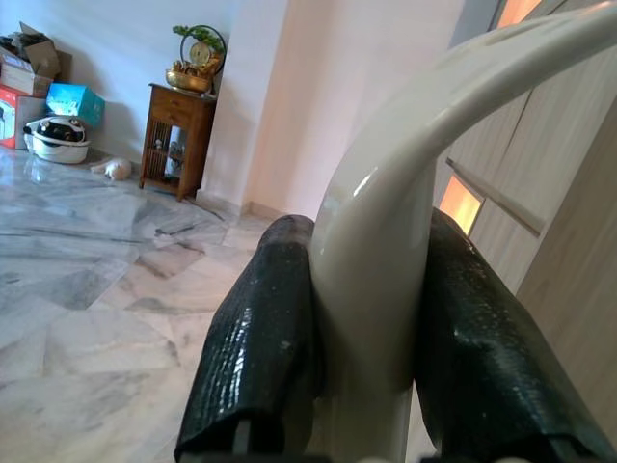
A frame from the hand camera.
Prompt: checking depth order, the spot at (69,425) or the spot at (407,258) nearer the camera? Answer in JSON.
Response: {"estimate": "spot at (407,258)"}

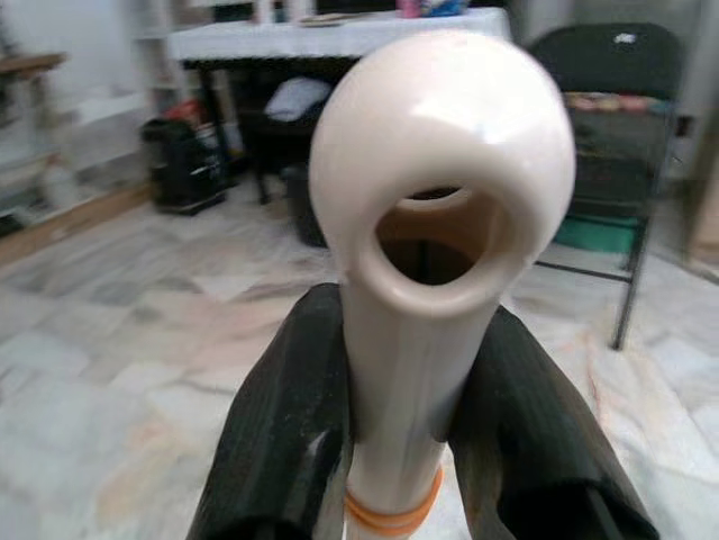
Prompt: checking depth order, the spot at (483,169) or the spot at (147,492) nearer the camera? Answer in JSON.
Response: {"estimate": "spot at (483,169)"}

